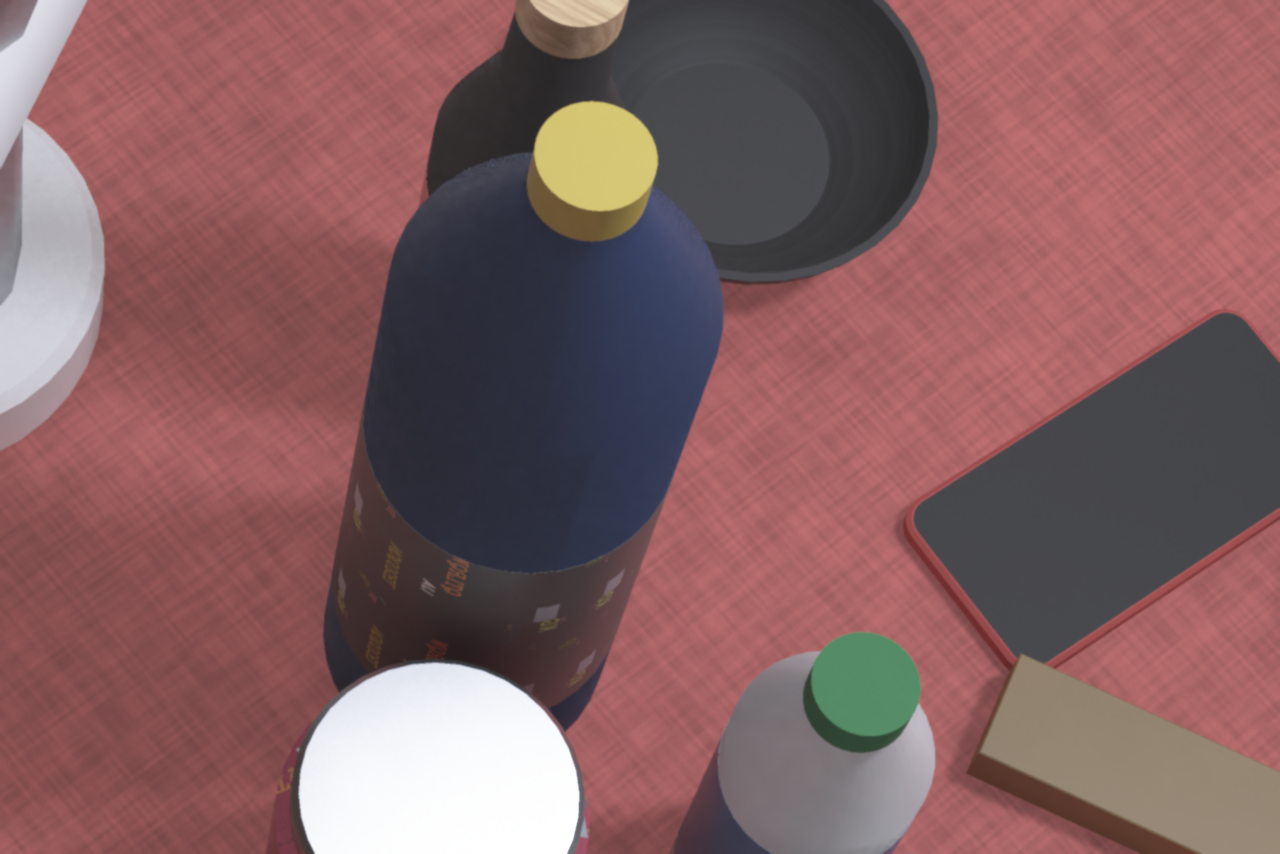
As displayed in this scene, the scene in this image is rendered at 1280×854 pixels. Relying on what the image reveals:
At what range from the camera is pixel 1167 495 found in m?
1.305

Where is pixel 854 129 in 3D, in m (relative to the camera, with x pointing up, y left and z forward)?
(0.099, -0.071, 1.344)

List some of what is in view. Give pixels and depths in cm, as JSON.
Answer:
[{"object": "bowl", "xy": [781, 125], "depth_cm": 134.7}]

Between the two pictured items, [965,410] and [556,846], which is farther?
[965,410]

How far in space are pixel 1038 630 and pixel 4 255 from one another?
342 millimetres

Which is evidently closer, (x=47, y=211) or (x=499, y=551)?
(x=499, y=551)

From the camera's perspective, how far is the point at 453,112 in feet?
3.818

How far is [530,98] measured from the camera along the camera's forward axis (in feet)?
3.693

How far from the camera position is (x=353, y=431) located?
1283 millimetres

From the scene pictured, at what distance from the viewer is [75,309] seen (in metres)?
1.248

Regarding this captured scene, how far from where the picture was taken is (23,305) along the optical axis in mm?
1246

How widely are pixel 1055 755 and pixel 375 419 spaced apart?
0.276 m

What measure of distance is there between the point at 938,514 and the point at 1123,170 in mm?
151

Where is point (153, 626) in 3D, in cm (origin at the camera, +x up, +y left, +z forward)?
(-6.1, 14.9, 124.6)

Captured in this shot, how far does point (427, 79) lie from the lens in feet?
4.397

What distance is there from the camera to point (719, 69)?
1353 millimetres

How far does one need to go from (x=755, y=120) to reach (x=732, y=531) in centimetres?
14.8

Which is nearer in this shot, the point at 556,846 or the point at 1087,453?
the point at 556,846
